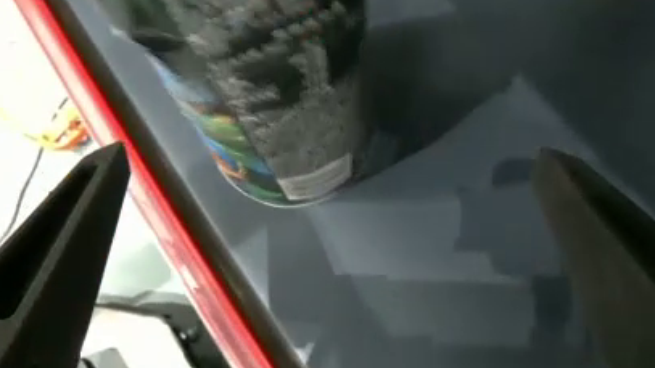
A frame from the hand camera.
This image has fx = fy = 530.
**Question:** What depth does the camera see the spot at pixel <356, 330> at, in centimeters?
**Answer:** 21.0 centimeters

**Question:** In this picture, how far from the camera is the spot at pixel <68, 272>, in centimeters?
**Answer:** 8.7 centimeters

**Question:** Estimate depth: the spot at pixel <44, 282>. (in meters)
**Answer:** 0.079 meters

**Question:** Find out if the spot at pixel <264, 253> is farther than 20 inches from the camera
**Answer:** No

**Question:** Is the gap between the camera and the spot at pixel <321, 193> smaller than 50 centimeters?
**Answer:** Yes

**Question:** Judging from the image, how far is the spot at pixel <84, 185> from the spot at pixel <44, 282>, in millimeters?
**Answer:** 30 millimeters

